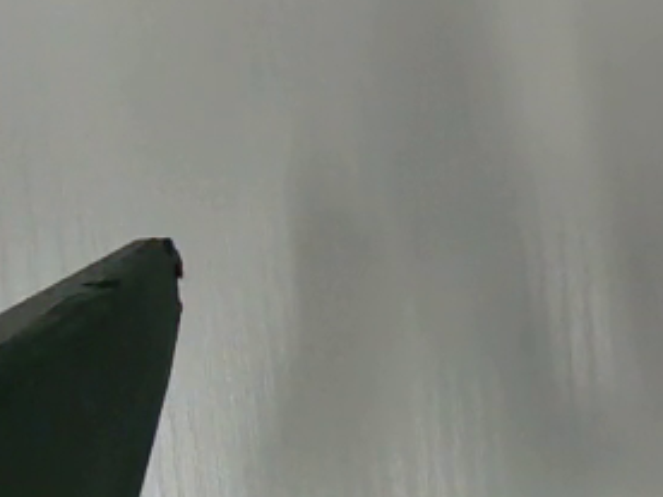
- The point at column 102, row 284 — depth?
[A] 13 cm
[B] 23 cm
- A
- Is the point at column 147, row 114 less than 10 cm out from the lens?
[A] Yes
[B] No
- B
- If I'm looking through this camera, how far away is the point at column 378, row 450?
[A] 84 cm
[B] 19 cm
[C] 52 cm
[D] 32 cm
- B
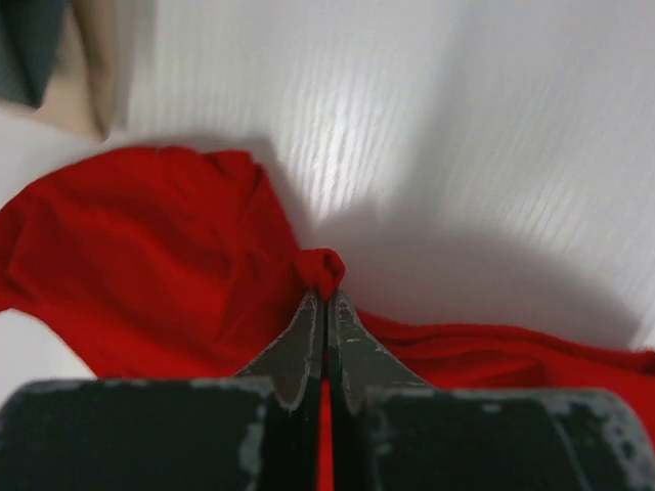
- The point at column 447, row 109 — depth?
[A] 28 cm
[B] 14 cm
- B
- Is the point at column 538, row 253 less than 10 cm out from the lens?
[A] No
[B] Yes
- A
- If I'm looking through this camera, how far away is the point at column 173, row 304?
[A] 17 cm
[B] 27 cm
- A
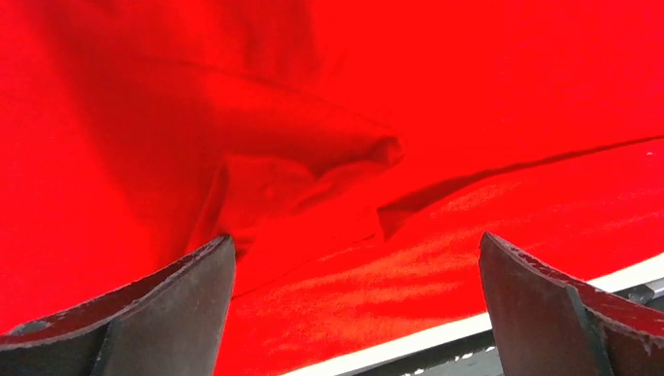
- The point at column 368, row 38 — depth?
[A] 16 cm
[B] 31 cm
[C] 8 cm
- A
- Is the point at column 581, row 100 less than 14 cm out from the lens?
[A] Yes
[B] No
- B
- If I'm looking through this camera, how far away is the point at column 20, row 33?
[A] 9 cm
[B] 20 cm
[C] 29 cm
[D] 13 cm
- D
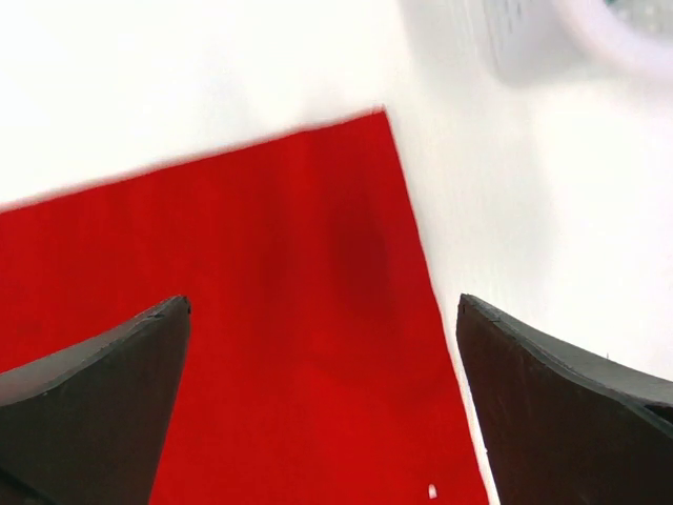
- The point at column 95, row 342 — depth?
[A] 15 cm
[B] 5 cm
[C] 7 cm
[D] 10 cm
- D
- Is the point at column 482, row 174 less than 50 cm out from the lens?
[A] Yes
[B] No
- A
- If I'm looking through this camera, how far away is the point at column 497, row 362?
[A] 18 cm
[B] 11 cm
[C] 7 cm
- B
